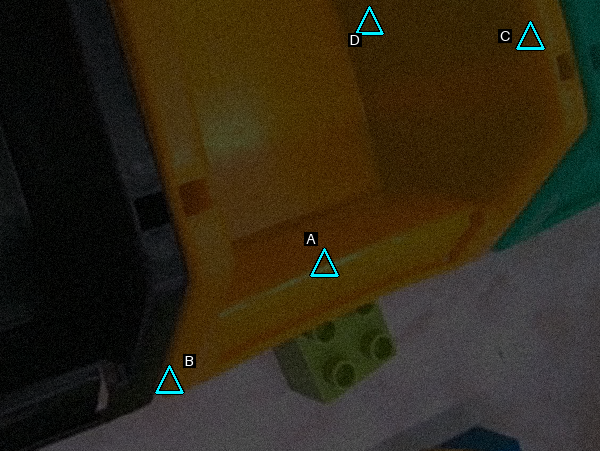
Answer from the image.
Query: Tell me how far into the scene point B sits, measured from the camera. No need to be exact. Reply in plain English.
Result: Point B sits about 215mm away.
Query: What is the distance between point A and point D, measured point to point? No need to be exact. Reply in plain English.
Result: Estimated: 86mm.
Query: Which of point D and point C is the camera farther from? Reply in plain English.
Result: Point D is more distant.
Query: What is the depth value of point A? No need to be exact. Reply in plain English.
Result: 236mm.
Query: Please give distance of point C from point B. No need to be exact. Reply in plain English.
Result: They're about 130mm apart.
